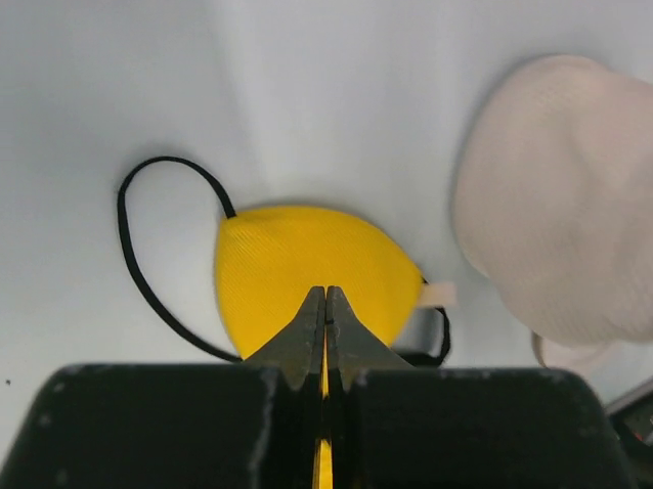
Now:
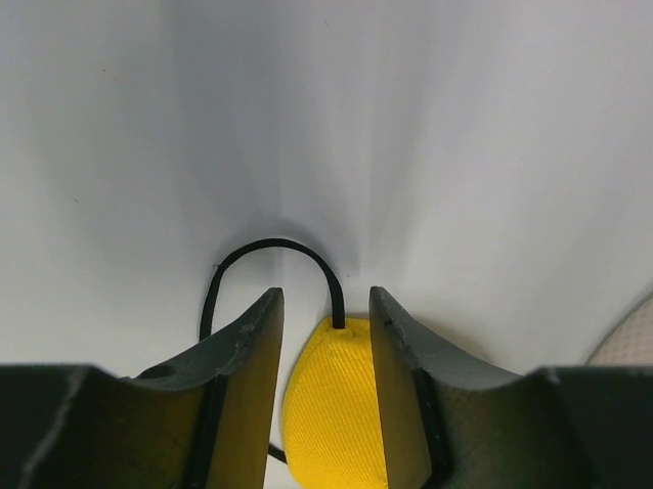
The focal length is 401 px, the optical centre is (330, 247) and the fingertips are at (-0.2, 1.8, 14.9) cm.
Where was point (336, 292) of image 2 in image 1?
[221, 192]
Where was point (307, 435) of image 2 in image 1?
[242, 307]
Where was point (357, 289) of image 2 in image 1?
[234, 186]
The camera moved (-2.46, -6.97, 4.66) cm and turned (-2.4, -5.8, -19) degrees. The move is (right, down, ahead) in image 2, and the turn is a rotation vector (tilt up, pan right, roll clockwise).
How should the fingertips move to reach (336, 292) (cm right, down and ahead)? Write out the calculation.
Match in image 1: (221, 192)
Lens distortion: small
Without the rotation = (221, 192) rotated by (2.4, 5.8, 19) degrees = (288, 151)
Parallax in y = 151 − 292 = -141 px
Pixels from centre = 151 − 247 = -96 px
Depth = (focal length × move down − pixels from centre × move ahead) ÷ parallax = (401 × (-6.97) − (-96) × 4.66) ÷ (-141) = (-2794.97 − (-447.36)) ÷ (-141) = -2347.61 ÷ (-141) = 16.6 cm
Right of the camera = (x − centre x) × depth ÷ focal length = (336 − 330) × 16.6 ÷ 401 = 0.2 cm
Down from the camera = (y − centre y) × depth ÷ focal length = (292 − 247) × 16.6 ÷ 401 = 1.9 cm
From the fingertips = (right, down, depth) − fingertips = (0.2, 1.9, 16.6) − (-0.2, 1.8, 14.9) = (0.4, 0.1, 1.7) cm
If I closed now, would that point be between the fingertips? maybe
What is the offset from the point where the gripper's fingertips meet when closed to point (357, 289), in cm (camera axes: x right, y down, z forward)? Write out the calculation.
Match in image 1: (234, 186)
Lens distortion: small
Without the rotation = (234, 186) rotated by (2.4, 5.8, 19) degrees = (302, 149)
Parallax in y = 149 − 289 = -140 px
Pixels from centre = 149 − 247 = -98 px
Depth = (focal length × move down − pixels from centre × move ahead) ÷ parallax = (401 × (-6.97) − (-98) × 4.66) ÷ (-140) = (-2794.97 − (-456.68)) ÷ (-140) = -2338.29 ÷ (-140) = 16.7 cm
Right of the camera = (x − centre x) × depth ÷ focal length = (357 − 330) × 16.7 ÷ 401 = 1.1 cm
Down from the camera = (y − centre y) × depth ÷ focal length = (289 − 247) × 16.7 ÷ 401 = 1.7 cm
From the fingertips = (right, down, depth) − fingertips = (1.1, 1.7, 16.7) − (-0.2, 1.8, 14.9) = (1.3, -0.1, 1.8) cm
If I closed now, would that point be between the fingertips? maybe
